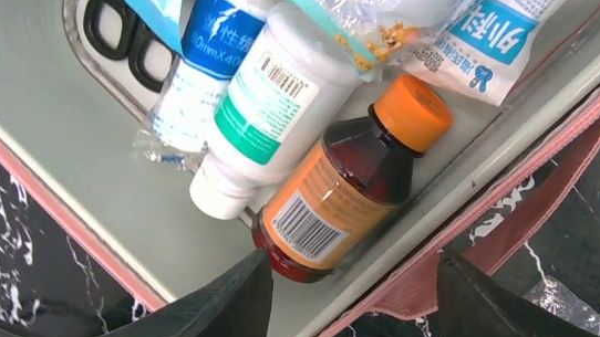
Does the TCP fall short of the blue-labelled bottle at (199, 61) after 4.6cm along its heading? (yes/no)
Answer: Yes
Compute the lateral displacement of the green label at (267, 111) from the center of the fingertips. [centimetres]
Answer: 2.8cm left
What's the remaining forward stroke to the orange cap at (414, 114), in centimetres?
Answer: 5.6cm
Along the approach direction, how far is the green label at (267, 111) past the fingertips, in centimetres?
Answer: 6.6cm
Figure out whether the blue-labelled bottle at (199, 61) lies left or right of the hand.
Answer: Left
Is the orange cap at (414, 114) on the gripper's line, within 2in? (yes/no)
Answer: Yes
